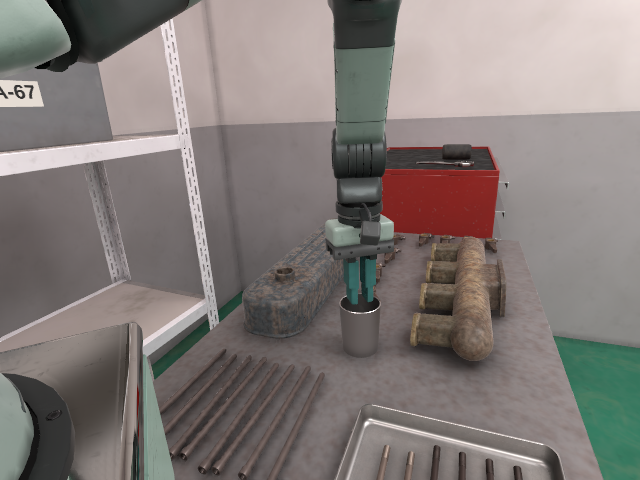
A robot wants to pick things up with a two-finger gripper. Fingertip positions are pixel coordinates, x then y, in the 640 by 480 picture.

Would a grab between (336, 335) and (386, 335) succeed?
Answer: No

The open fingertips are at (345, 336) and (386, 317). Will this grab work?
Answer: Yes

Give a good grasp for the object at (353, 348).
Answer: [[336, 325], [384, 325]]

